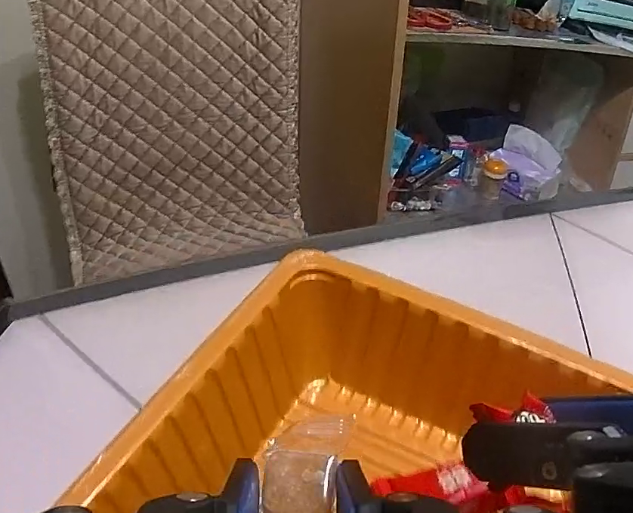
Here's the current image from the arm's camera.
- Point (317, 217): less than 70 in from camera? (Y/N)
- Y.
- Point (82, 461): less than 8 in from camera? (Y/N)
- N.
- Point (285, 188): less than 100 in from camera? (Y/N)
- Y.
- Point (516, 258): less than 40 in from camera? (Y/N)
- Y.
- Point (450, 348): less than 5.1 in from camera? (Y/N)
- N.
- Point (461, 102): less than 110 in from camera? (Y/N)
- Y.
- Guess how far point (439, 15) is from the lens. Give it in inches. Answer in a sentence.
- Its depth is about 33.7 in.
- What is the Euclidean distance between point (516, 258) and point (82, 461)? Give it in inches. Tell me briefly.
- Close to 13.7 in.
